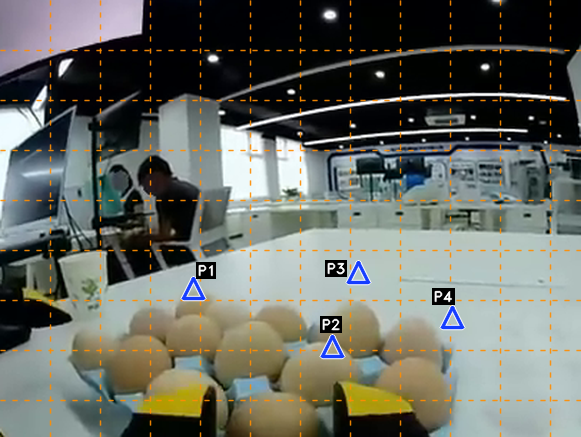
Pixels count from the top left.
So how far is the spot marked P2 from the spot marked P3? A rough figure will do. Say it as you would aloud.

thirty-seven centimetres

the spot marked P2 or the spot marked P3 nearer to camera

the spot marked P2

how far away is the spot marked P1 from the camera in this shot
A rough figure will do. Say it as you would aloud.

forty-six centimetres

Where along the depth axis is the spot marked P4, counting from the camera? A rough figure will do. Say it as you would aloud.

twenty-eight centimetres

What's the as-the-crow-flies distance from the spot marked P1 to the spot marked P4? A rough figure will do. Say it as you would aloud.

thirty-eight centimetres

